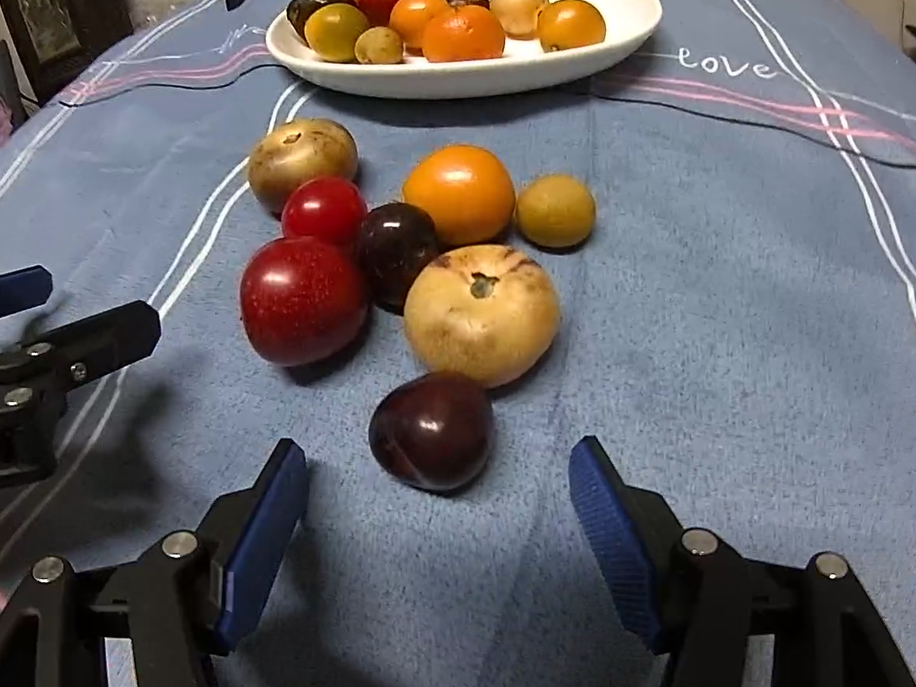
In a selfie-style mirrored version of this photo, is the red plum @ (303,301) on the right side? yes
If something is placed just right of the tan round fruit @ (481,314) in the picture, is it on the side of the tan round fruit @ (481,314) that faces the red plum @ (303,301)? no
